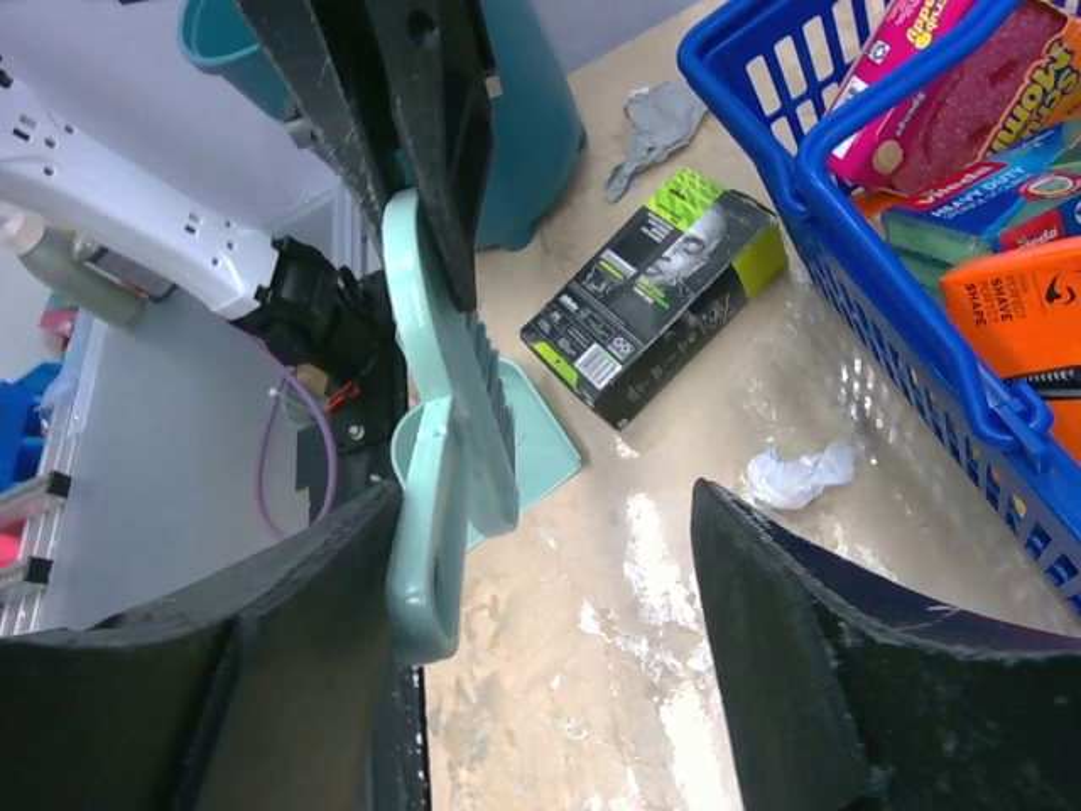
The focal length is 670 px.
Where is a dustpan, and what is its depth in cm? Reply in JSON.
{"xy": [482, 448], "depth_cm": 20.7}
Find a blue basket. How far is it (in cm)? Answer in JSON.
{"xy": [745, 51], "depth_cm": 34.0}
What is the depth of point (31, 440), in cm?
208.9
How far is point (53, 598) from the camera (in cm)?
74.4
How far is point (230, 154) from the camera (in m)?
0.76
